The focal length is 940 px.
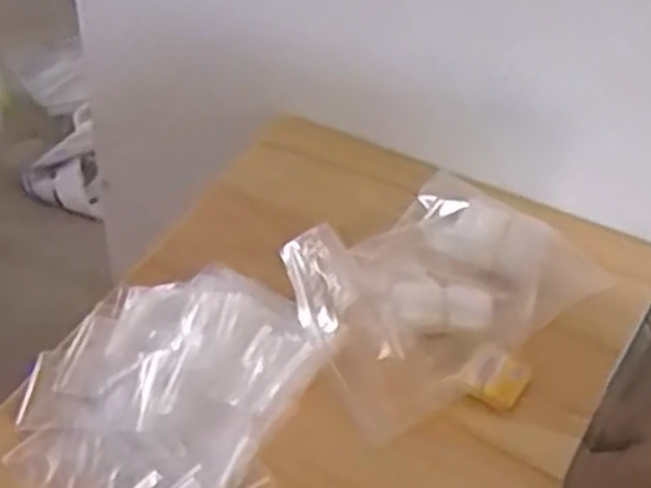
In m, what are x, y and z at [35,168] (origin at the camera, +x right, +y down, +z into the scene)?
(-0.519, -0.135, 1.665)

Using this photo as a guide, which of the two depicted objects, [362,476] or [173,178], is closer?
[362,476]

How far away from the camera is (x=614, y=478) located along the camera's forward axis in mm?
624

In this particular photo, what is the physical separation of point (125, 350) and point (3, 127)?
3.910 ft

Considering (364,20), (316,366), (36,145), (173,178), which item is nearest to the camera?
(316,366)

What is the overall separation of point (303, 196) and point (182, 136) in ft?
1.452

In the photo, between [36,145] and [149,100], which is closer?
[149,100]

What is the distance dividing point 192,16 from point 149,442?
0.672 meters

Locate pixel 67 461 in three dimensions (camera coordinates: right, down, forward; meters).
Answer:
(-0.180, 0.152, 0.655)

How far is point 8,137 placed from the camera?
177.0 centimetres

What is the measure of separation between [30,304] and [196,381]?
1123 mm

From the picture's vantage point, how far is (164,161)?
1.306 meters

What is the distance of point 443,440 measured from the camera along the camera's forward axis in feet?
2.203

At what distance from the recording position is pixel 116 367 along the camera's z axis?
2.302 feet

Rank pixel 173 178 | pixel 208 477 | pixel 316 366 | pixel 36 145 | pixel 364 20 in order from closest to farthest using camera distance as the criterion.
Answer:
1. pixel 208 477
2. pixel 316 366
3. pixel 364 20
4. pixel 173 178
5. pixel 36 145

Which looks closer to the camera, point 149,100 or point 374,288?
point 374,288

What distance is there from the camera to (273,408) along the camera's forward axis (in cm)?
67.3

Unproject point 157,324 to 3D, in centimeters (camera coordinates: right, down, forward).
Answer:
(-13.0, 6.2, 72.3)

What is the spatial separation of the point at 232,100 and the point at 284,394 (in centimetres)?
63.2

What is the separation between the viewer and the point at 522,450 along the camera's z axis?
26.37 inches

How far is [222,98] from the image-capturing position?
123.4 centimetres

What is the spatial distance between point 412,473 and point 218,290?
0.211m

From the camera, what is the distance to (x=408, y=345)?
28.19 inches
